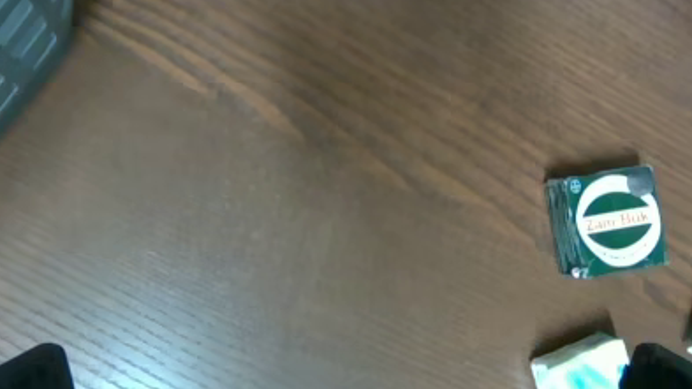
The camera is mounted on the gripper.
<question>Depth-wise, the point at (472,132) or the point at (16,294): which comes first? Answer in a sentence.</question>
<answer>The point at (16,294) is closer to the camera.</answer>
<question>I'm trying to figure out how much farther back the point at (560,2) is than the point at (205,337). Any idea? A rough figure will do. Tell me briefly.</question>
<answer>About 5 cm.</answer>
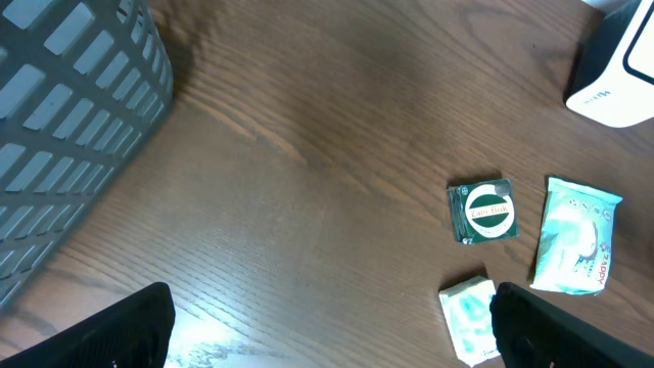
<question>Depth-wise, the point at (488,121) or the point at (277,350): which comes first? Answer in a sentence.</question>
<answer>The point at (277,350) is closer to the camera.</answer>
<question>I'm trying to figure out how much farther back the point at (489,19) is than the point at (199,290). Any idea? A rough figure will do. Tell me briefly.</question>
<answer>About 8 cm.</answer>
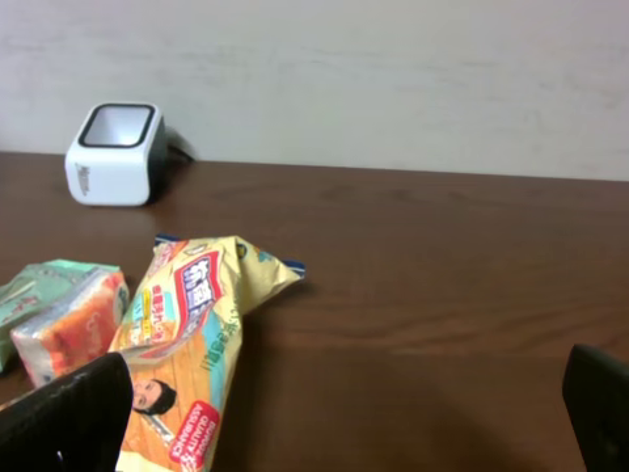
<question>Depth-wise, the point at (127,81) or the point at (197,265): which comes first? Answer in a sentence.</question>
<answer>The point at (197,265) is closer to the camera.</answer>
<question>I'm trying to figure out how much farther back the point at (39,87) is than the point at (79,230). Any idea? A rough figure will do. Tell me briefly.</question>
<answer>About 11 cm.</answer>
